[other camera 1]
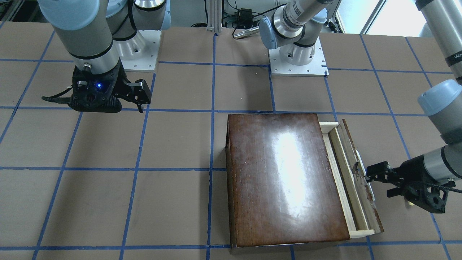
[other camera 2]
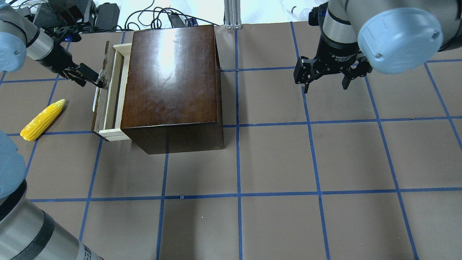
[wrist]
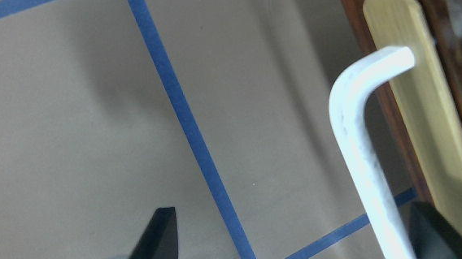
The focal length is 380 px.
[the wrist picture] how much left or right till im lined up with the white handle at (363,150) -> Right: 1.1 inches
